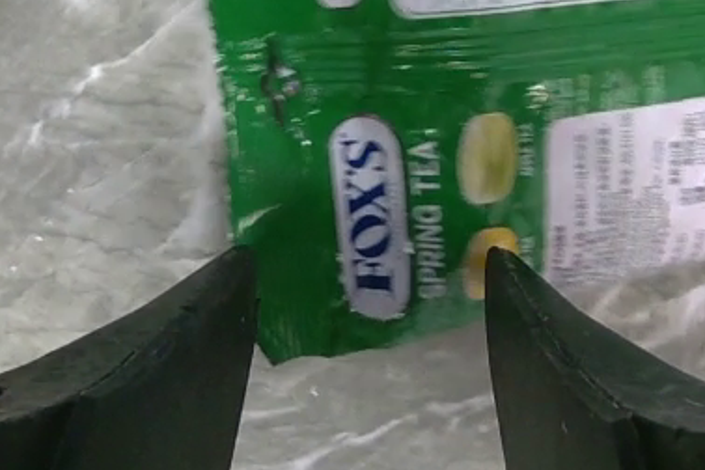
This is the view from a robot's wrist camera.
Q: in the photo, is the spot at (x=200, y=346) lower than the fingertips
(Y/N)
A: Y
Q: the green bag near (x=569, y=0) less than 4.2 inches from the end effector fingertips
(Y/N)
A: Y
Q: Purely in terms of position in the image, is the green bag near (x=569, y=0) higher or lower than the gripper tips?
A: higher
